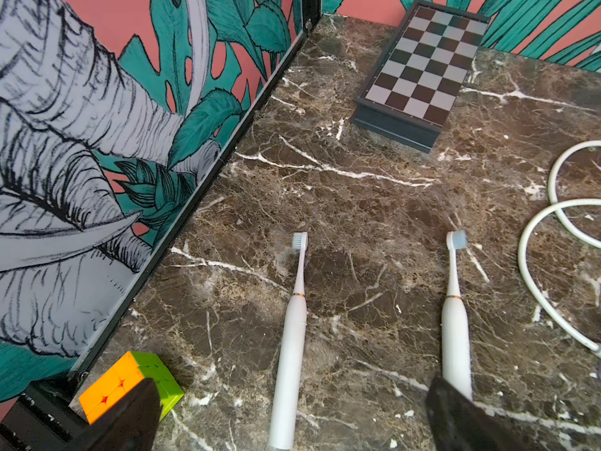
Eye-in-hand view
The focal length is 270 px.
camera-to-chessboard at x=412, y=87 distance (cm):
39.0
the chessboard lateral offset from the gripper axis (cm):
17.5 right
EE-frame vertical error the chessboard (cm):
9.0 up
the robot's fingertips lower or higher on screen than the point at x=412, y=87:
lower
